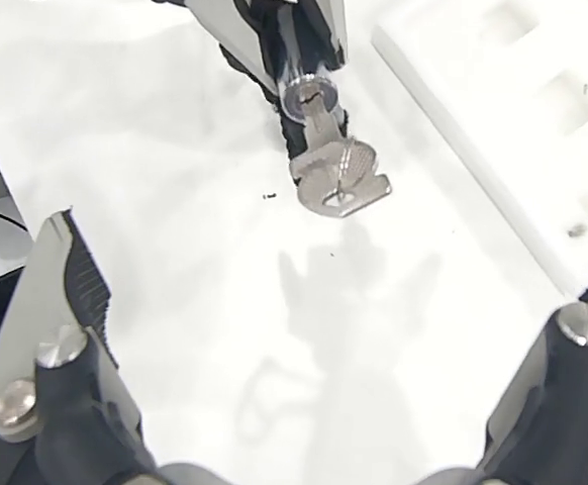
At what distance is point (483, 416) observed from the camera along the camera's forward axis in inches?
16.66

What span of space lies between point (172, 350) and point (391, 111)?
11.64 inches

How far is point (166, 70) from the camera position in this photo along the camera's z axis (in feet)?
1.535

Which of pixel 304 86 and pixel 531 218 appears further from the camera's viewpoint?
pixel 531 218

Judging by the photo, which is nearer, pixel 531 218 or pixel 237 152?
pixel 531 218

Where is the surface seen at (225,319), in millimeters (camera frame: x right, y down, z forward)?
(-62, 68, 451)

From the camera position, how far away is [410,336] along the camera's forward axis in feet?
1.425

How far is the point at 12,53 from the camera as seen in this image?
48.3 centimetres

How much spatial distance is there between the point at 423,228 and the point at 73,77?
1.209 ft

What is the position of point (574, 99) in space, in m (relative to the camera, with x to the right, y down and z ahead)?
(0.253, -0.128, 0.405)

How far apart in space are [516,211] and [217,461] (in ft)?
1.103

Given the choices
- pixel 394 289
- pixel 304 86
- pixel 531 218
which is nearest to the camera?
pixel 304 86

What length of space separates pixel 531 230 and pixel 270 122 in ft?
0.843

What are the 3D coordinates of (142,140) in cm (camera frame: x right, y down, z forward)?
(-14.5, -9.6, 46.6)

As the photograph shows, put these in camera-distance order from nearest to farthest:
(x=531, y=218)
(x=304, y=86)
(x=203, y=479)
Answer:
1. (x=203, y=479)
2. (x=304, y=86)
3. (x=531, y=218)

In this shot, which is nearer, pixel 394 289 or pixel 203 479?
pixel 203 479

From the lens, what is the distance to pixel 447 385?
0.428 meters

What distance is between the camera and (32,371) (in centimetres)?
9.3

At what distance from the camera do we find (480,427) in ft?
1.388

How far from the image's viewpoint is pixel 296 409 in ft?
1.444

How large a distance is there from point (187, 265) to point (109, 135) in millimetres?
146

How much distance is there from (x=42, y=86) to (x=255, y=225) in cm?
25.2

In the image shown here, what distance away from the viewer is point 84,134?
472mm
